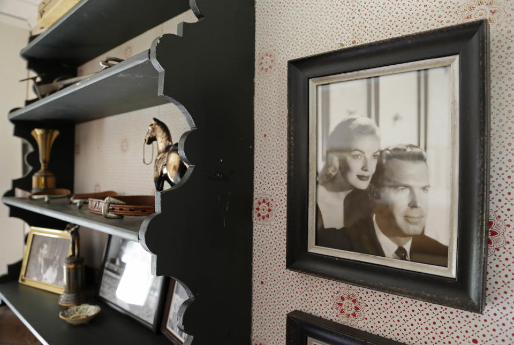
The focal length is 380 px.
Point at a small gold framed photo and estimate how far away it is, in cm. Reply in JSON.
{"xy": [45, 259], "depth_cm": 121.5}
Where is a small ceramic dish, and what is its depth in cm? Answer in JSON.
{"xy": [79, 313], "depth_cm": 96.3}
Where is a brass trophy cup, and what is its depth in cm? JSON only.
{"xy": [44, 159], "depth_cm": 126.2}
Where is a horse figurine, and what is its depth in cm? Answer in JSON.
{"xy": [165, 155], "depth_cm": 79.2}
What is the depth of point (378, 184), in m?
0.629
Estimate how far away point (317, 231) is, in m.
0.689
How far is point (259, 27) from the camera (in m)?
0.780
